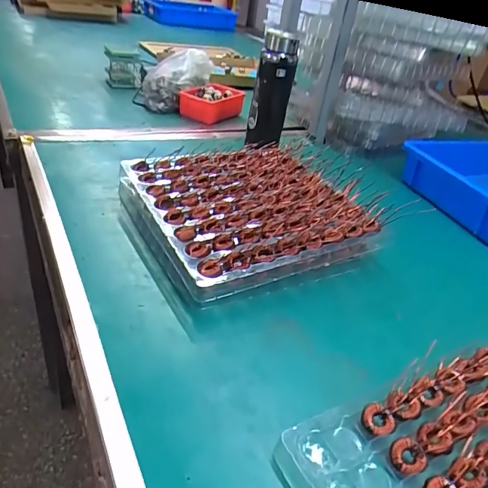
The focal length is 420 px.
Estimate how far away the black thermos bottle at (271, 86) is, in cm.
88.4
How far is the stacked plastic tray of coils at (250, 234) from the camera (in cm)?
59.7
